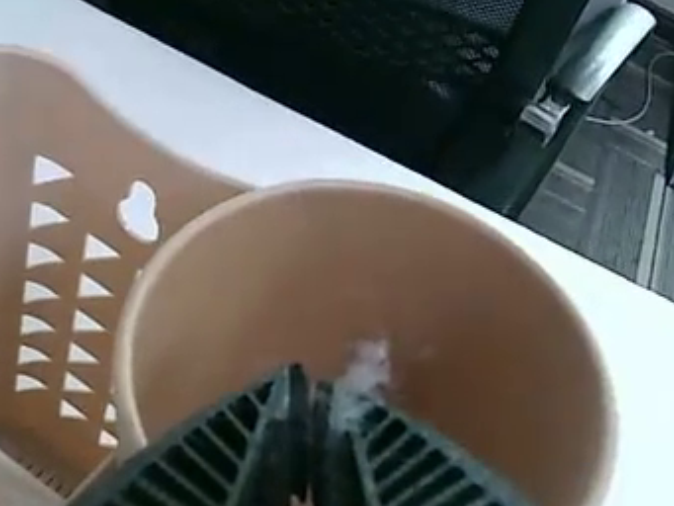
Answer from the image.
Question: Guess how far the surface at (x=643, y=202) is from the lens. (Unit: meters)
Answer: 1.608 m

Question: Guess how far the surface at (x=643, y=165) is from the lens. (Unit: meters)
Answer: 1.670 m

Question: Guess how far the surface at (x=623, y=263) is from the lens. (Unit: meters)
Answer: 1.497 m

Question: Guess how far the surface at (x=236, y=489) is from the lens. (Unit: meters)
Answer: 0.105 m

